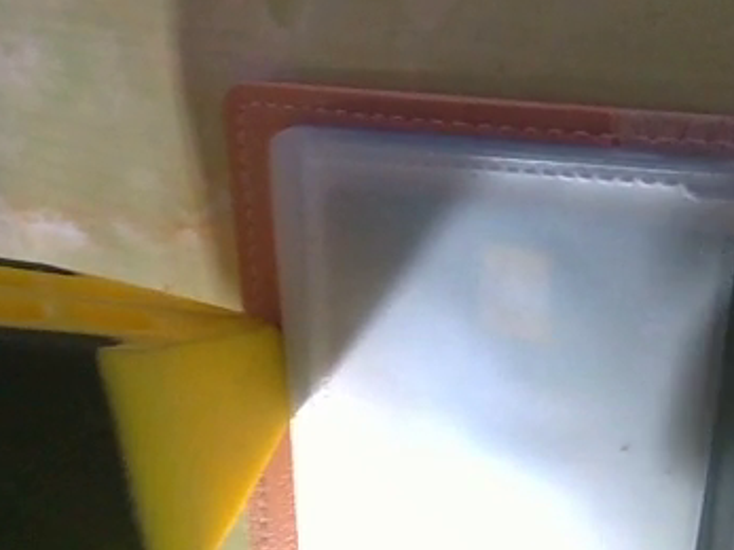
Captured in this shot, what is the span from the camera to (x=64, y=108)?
0.479ft

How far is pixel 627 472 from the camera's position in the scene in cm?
9.2

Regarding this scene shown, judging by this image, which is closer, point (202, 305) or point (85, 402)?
point (85, 402)

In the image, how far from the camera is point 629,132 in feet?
0.297

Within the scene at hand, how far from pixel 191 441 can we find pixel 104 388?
0.048ft

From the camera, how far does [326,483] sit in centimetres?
12.3

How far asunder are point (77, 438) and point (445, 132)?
2.21 inches

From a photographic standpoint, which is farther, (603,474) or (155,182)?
(155,182)

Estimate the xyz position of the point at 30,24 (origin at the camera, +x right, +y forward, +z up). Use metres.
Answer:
(-0.058, 0.144, 0.043)

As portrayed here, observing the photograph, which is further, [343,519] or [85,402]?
[343,519]

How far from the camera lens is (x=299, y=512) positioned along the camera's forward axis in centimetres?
13.0

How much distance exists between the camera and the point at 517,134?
9.8 centimetres

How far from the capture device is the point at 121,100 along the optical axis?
137 millimetres

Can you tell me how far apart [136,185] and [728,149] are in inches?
3.77

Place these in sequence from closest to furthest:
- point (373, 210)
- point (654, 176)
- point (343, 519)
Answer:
point (654, 176) → point (373, 210) → point (343, 519)

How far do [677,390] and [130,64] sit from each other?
97mm

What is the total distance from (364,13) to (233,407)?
0.178 feet

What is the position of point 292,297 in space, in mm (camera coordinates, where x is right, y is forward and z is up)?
(-10, 117, -3)

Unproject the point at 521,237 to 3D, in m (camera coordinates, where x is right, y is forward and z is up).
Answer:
(0.017, 0.092, 0.004)

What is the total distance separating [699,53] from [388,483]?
0.225 ft

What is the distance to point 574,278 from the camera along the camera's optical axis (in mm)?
89

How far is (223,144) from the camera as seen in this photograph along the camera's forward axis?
128mm

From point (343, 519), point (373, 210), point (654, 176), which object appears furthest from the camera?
point (343, 519)
